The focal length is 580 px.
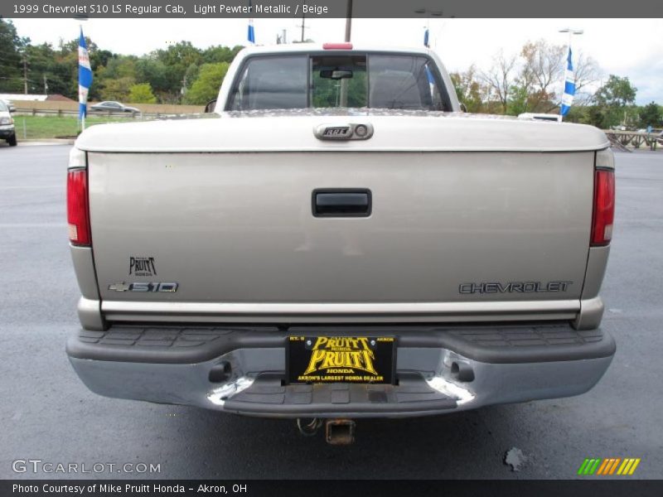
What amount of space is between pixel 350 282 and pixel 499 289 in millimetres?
635

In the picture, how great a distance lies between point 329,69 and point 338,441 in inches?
119

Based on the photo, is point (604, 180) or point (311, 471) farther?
point (311, 471)

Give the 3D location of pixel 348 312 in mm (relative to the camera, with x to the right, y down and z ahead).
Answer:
(73, 274, 2488)

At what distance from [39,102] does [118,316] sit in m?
79.1

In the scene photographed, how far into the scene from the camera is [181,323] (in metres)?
2.55

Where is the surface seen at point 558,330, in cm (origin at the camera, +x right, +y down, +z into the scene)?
(100, 36, 257)

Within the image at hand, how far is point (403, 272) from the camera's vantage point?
8.01ft

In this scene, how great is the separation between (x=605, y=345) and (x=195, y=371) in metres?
1.72

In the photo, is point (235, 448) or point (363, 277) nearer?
point (363, 277)

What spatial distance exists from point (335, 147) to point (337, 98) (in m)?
2.40

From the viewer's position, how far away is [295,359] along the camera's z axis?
243cm

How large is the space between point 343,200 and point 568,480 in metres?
1.79

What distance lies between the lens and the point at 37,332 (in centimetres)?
469

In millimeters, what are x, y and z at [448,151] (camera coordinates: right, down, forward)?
(480, -396, 2387)

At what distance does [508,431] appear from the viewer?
10.8 ft

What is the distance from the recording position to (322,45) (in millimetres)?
4535

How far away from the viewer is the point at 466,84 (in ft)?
172

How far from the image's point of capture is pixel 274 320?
2.51m

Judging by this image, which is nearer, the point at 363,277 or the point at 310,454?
the point at 363,277

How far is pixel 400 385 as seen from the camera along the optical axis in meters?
2.46
